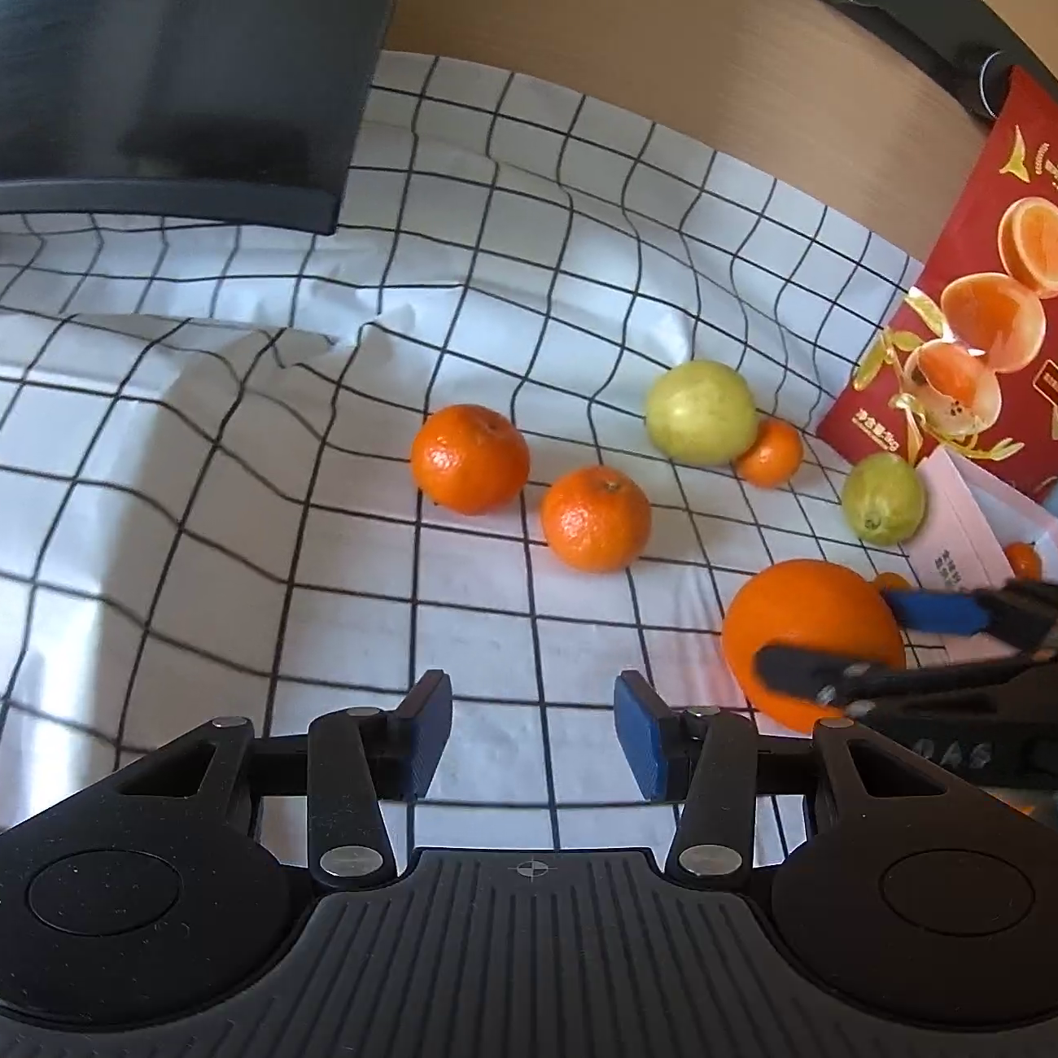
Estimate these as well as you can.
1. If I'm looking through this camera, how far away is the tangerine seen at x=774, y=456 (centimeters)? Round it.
Around 33 centimeters.
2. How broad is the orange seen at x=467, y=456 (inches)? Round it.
That'd be about 2 inches.
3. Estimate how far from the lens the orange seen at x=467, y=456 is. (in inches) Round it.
That's 9 inches.
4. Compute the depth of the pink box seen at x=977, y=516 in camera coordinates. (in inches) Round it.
The depth is 12 inches.
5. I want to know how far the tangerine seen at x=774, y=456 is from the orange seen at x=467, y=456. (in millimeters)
Approximately 192 millimeters.
